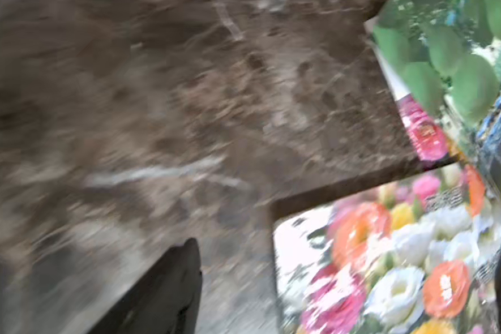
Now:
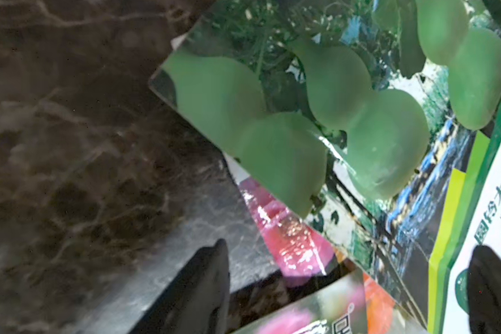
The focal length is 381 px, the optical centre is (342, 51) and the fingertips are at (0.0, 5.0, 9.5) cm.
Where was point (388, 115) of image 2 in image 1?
[473, 69]
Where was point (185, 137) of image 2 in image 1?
[371, 73]
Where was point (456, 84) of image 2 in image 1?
out of view
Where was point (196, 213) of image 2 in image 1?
[378, 115]
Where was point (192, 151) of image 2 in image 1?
[375, 81]
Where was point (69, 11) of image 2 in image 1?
[325, 6]
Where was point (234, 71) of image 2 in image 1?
[397, 37]
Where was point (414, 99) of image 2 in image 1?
[487, 61]
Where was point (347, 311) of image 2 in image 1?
[458, 184]
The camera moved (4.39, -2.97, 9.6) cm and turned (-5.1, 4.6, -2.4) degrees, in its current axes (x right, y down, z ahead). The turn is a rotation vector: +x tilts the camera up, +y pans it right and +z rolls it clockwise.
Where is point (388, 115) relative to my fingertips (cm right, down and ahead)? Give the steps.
Same point in image 1: (473, 69)
Lens distortion: small
With the camera's turn undone = (473, 69) rotated by (5.1, -4.6, 2.4) degrees = (439, 40)
Shift in y = 40 - 115 = -75 px
Pixels from centre = 40 - 51 = -11 px
Depth = (focal length × move down - pixels from centre × move ahead) / shift = (381 × (-2.97) - (-11) × 9.6) / (-75) = (-1131.57 - (-105.6)) / (-75) = -1025.97 / (-75) = 13.7 cm
Right of the camera ≈ 1.6 cm
Down from the camera ≈ 2.1 cm
Offset = (right, down, depth) - fingertips = (1.6, 2.1, 13.7) - (0.0, 5.0, 9.5) = (1.6, -2.9, 4.2) cm
Would closing now pinch that exact spot? no
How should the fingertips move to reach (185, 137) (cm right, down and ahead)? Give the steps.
Same point in image 1: (371, 73)
Lens distortion: small
With the camera's turn undone = (371, 73) rotated by (5.1, -4.6, 2.4) degrees = (340, 40)
Shift in x = 340 - 185 = 155 px
Pixels from centre = 340 - 342 = -2 px
Depth = (focal length × move right - pixels from centre × move ahead) / shift = (381 × 4.39 - (-2) × 9.6) / 155 = (1672.59 - (-19.2)) / 155 = 1691.79 / 155 = 10.9 cm
Right of the camera ≈ -4.5 cm
Down from the camera ≈ 2.3 cm
Offset = (right, down, depth) - fingertips = (-4.5, 2.3, 10.9) - (0.0, 5.0, 9.5) = (-4.5, -2.7, 1.4) cm
Would closing now pinch that exact spot? no
